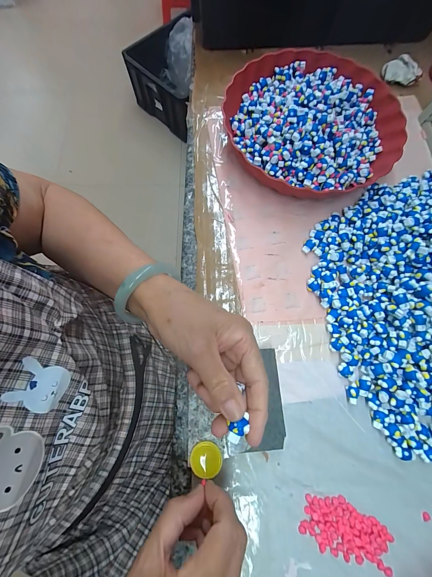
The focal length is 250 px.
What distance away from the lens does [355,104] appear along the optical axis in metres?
0.376

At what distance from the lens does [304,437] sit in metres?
0.265

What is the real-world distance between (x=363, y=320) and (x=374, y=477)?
0.535 feet

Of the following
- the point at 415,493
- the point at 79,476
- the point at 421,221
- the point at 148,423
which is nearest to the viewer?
the point at 79,476

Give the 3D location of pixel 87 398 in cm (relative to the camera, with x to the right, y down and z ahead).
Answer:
(-10.6, 9.2, 20.5)

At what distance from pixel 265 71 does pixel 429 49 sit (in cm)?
38.7

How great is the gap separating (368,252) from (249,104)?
0.267m

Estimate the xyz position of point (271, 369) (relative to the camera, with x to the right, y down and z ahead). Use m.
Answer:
(0.060, 0.088, 0.269)

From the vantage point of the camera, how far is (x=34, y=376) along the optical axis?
0.178 m

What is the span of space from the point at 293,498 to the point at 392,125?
1.606 feet

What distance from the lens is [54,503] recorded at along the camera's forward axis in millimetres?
192

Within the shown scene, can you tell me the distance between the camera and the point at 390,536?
243 mm

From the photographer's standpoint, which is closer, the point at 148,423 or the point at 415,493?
the point at 415,493

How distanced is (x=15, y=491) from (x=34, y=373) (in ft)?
0.239

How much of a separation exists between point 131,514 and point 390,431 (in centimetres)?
33.5

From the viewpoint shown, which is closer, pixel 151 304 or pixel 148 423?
pixel 151 304

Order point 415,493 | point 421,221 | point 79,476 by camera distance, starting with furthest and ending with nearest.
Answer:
point 421,221 → point 415,493 → point 79,476

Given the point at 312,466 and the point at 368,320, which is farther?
the point at 368,320

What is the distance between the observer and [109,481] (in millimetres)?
292

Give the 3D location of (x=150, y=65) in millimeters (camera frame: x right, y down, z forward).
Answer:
(-415, -1400, 1553)

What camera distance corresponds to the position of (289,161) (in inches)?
12.67

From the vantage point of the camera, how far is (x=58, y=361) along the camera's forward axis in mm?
190

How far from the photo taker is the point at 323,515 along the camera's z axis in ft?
0.799
